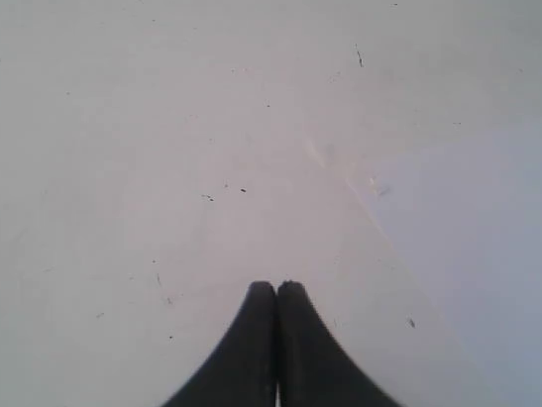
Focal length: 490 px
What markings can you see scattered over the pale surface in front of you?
It has small dark specks and short scratch-like marks scattered over it.
camera to the point at (x=488, y=240) distance pls
A rough figure will do.
around 31 cm
Taking 14 cm as the threshold, is the surface at (x=216, y=207) beyond it from the camera? Yes or no?
yes
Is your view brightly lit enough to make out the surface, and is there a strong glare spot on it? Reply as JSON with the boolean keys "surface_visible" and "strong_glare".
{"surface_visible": true, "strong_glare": false}
how much farther is the surface at (x=34, y=78) compared to the surface at (x=42, y=247)
A rough figure will do.
around 13 cm
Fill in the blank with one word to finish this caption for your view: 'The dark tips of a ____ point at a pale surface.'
Gripper
I need the actual distance from the surface at (x=416, y=298) to the point at (x=488, y=240), not the on-screen one. A rough figure will do.
around 7 cm
